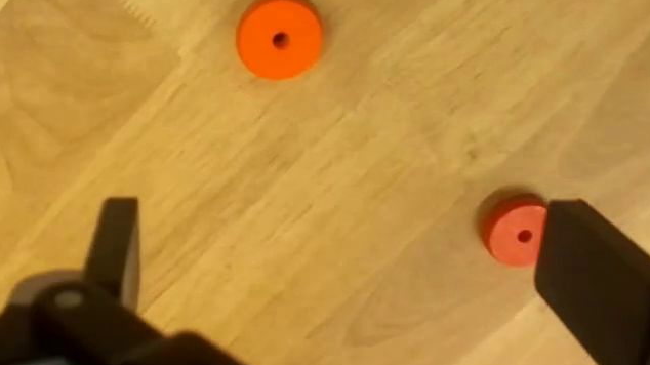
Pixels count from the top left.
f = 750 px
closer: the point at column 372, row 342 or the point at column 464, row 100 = point at column 464, row 100
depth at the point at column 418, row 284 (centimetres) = 41.5
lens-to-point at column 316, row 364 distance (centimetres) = 42.9
